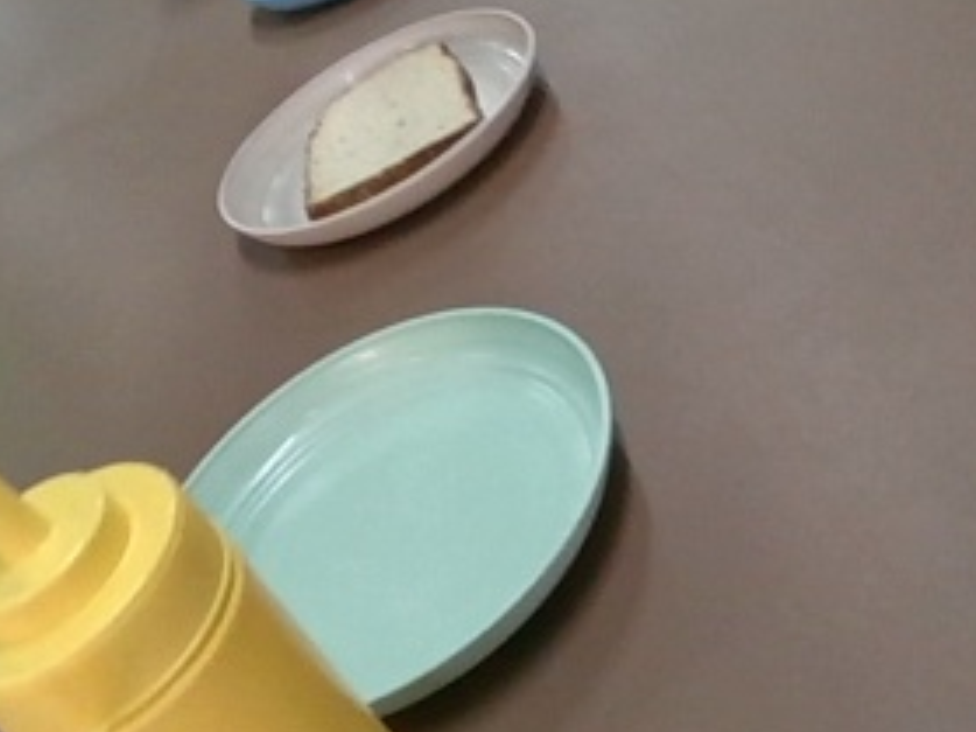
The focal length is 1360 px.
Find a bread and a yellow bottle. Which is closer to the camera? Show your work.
Bread: at (414, 106), depth ≈ 74.6 cm
Yellow bottle: at (120, 642), depth ≈ 26.5 cm
Compare the depths: 26.5 < 74.6
Closer: yellow bottle
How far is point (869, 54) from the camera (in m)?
0.604
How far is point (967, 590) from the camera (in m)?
0.373
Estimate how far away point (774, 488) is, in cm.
43.7
